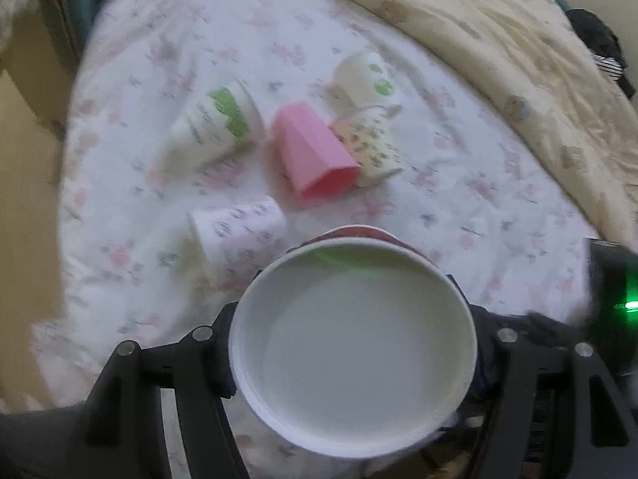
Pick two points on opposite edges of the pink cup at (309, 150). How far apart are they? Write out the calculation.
True size ≈ 5.5 cm
Edges: (284, 163), (336, 138)
Size in pixels = √((336 - 284)² + (163 - 138)²) = 58 px
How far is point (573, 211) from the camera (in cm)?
41.6
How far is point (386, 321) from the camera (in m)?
0.072
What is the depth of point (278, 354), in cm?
6.7
